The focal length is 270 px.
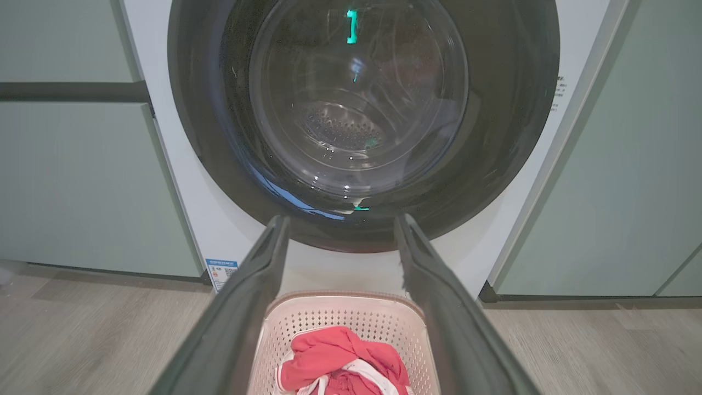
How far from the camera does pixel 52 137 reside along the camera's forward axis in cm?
42.3

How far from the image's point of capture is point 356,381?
16.67 inches

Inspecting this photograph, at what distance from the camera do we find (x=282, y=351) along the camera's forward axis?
19.50 inches

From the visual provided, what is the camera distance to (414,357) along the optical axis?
18.76 inches

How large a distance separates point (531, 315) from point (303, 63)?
29.98 inches

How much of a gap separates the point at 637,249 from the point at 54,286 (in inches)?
54.39

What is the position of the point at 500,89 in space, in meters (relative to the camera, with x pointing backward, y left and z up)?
(-0.337, -0.191, 0.126)

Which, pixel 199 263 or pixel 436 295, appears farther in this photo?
pixel 199 263

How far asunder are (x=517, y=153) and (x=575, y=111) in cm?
11.9

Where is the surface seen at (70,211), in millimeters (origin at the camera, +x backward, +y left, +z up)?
(-509, 548, -44)

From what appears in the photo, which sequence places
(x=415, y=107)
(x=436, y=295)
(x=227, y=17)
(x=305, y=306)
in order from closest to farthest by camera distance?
(x=436, y=295) → (x=227, y=17) → (x=415, y=107) → (x=305, y=306)

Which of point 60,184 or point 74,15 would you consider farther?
point 60,184

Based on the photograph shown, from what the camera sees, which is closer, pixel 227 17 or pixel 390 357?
pixel 227 17

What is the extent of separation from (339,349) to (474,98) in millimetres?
445

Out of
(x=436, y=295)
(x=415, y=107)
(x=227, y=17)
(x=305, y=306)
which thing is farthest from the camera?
(x=305, y=306)

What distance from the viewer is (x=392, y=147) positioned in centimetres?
43.7

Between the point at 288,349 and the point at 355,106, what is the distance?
0.457m

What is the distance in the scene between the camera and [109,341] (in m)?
0.556

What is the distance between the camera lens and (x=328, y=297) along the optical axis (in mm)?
506

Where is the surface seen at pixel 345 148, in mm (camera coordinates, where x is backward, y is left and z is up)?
(-446, 6, 67)

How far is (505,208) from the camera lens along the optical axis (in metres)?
0.467

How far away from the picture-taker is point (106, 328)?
0.580 meters

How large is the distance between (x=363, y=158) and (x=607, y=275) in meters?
0.605
